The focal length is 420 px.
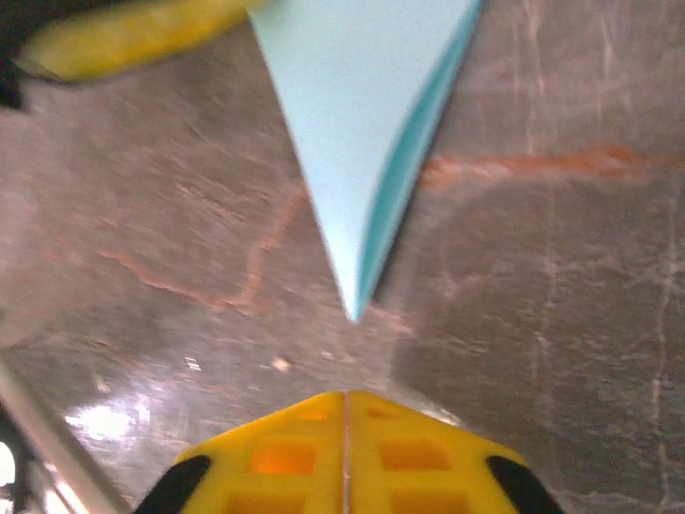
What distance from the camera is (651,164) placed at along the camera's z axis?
70 mm

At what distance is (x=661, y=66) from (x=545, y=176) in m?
0.02

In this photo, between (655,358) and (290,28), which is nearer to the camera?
(655,358)

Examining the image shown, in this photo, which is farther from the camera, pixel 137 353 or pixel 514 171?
pixel 137 353

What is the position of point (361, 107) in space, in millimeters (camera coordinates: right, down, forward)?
(3, -34, 98)

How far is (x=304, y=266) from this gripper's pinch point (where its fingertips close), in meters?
0.04

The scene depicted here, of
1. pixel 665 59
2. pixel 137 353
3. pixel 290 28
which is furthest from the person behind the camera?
pixel 137 353

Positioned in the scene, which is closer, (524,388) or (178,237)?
(524,388)

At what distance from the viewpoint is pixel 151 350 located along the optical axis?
164 mm

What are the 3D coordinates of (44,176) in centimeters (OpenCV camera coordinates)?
(-14.4, -3.7, 19.8)

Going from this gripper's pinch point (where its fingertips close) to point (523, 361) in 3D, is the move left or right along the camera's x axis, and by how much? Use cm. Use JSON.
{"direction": "right", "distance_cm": 3.6}

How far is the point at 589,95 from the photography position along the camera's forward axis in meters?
0.07

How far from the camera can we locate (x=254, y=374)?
132 mm

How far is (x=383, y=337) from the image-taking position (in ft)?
0.34

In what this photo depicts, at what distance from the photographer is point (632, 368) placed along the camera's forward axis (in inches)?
2.96

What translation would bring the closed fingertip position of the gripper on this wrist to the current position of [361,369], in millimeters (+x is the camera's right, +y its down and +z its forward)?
(3, -5, 15)

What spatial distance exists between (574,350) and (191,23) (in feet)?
0.36

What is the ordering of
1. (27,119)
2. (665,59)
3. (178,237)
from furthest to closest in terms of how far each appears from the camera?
(27,119) → (178,237) → (665,59)

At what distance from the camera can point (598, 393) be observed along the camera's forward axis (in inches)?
3.10

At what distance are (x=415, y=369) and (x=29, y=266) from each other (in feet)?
0.73

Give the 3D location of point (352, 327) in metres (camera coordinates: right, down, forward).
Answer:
(0.002, 0.019, 0.109)

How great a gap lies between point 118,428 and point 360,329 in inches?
5.77

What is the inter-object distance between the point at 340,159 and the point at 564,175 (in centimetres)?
5.0

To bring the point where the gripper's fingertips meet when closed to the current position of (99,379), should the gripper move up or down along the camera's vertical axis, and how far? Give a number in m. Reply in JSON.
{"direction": "down", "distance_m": 0.023}

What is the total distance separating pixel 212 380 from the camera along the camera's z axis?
144 millimetres

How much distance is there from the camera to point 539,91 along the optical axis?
0.256 ft

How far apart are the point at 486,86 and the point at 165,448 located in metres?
0.17
